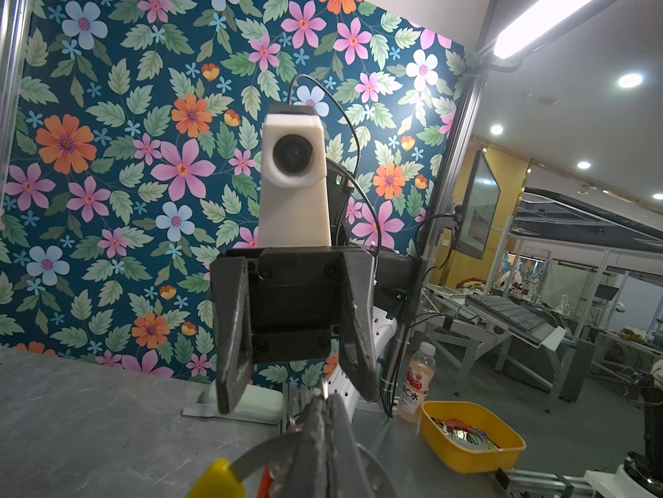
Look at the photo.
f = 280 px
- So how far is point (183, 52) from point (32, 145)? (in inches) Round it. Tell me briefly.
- 15 inches or so.
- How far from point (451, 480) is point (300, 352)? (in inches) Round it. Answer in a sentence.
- I get 25 inches.
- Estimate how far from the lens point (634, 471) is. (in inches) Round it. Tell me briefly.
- Around 25 inches.
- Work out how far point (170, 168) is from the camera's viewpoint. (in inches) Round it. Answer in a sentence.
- It's roughly 26 inches from the lens.
